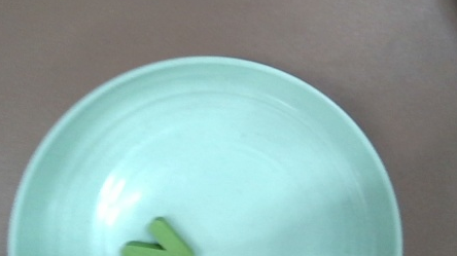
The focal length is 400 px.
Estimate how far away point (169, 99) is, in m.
0.21
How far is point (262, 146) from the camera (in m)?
0.22
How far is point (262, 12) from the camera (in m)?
0.22
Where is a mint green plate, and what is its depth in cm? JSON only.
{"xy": [225, 147], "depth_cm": 22.0}
